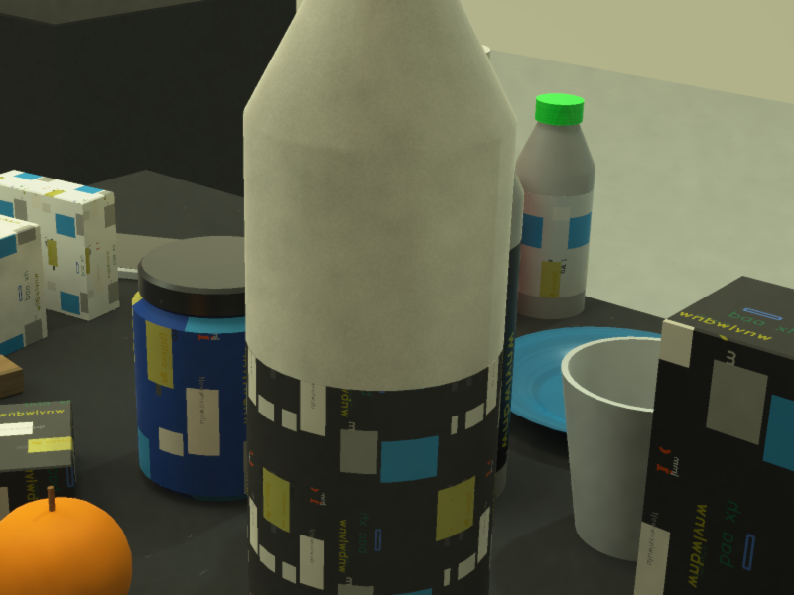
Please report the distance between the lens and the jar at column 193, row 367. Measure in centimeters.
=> 65.2 cm
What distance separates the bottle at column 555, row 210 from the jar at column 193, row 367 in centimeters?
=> 31.5 cm
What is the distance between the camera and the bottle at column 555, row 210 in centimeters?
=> 88.5 cm
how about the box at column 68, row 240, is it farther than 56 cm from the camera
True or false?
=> true
